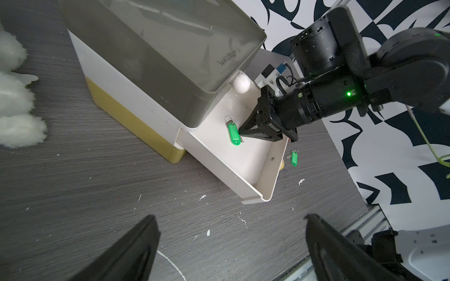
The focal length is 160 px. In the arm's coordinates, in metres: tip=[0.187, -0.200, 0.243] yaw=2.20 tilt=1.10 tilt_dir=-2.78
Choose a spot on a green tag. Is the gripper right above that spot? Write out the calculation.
Green tag: at (232, 126)
Going straight down, the gripper lands at: (168, 235)
Offset right in the image ≈ 0.076 m
Offset up in the image ≈ 0.181 m
Image right, in the arm's axes = (cos(yaw), sin(yaw)) = (cos(2.20), sin(2.20)) = (-0.589, 0.808)
Image up, in the arm's axes = (-sin(yaw), cos(yaw)) = (-0.808, -0.589)
Move = offset right × image right + offset up × image up = 0.076 × (-0.589, 0.808) + 0.181 × (-0.808, -0.589) = (-0.191, -0.045) m
New position = tip + move = (0.187, -0.200) + (-0.191, -0.045) = (-0.004, -0.245) m
Length of the move = √((-0.191)² + (-0.045)²) = 0.196 m
Lined up (within 0.02 m)? 0.196 ≥ 0.02, so no
